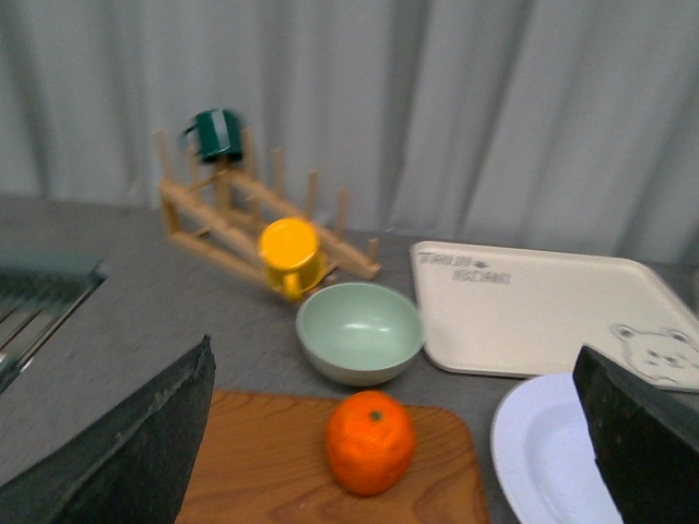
<question>Is the Euclidean distance from the gripper fingertips to the orange near (369, 431) at most 4 in?</question>
<answer>no</answer>
<question>left or right: which way must the plate near (552, 483) be moved to line up with the gripper?</question>
<answer>left</answer>
<question>In the camera frame, which vertical direction should the end effector take to move toward the plate near (552, 483): up or down?</question>
<answer>down</answer>
